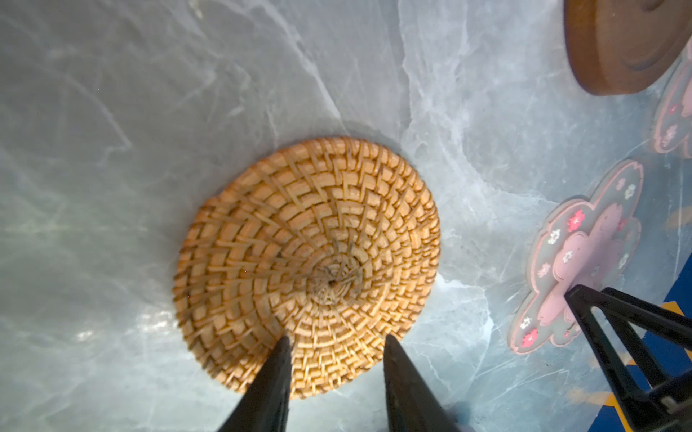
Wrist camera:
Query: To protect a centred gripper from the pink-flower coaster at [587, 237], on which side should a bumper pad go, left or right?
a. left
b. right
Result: b. right
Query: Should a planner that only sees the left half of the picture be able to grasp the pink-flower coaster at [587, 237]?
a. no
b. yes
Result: a. no
